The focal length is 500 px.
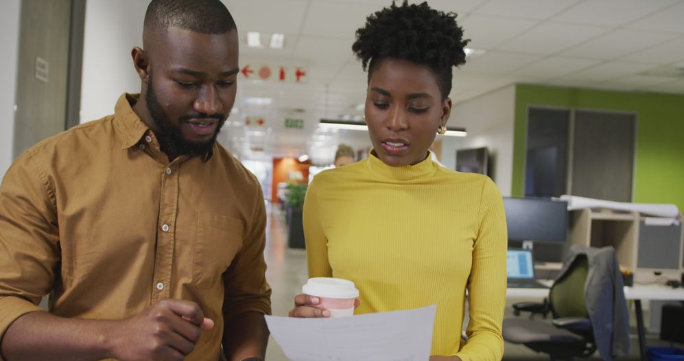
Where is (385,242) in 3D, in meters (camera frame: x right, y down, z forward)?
(0.10, 0.14, 1.11)

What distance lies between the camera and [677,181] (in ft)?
25.6

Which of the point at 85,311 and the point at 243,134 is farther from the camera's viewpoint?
the point at 243,134

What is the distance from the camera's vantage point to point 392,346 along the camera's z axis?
82cm

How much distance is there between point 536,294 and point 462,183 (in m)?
2.91

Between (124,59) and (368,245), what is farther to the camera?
(124,59)

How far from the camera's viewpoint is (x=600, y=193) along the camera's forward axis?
766cm

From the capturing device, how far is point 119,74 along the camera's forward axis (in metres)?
3.67

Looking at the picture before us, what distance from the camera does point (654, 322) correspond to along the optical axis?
532 cm

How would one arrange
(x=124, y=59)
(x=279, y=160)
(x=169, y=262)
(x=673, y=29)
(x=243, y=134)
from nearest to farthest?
(x=169, y=262) → (x=124, y=59) → (x=673, y=29) → (x=243, y=134) → (x=279, y=160)

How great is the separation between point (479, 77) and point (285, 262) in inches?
165

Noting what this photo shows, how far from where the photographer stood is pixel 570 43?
5.30 meters

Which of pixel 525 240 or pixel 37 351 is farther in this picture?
pixel 525 240

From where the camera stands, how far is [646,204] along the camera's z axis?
420cm

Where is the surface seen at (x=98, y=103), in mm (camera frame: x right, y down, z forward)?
(-1557, -489, 3157)

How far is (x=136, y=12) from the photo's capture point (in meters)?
4.01

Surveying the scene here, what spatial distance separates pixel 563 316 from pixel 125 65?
3.81 metres

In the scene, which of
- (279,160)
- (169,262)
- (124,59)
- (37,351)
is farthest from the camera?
(279,160)

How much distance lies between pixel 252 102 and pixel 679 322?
321 inches

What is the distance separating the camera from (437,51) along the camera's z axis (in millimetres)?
1097

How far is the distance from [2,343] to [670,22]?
5.38 metres

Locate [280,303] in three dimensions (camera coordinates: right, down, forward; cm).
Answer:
(-68, 136, 544)

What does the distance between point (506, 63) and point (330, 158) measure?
745 inches
